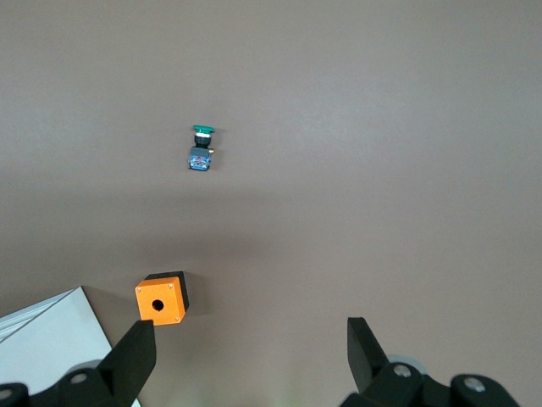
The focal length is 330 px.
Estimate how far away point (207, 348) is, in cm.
67.8
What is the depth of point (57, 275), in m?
0.655
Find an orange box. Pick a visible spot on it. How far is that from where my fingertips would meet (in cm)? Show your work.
Where the fingertips would meet: pixel (251, 324), depth ≈ 16.4 cm
Orange box: pixel (161, 294), depth ≈ 59.2 cm
Ahead = object depth − fingertip depth = 59.2 − 16.4 = 42.8 cm
Right of the fingertips ≈ -19.1 cm
Down from the fingertips ≈ 10.3 cm
Straight-line distance = √(ahead² + right² + down²) = √(42.8² + (-19.1)² + 10.3²) = 48.0 cm
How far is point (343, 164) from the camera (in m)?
0.610
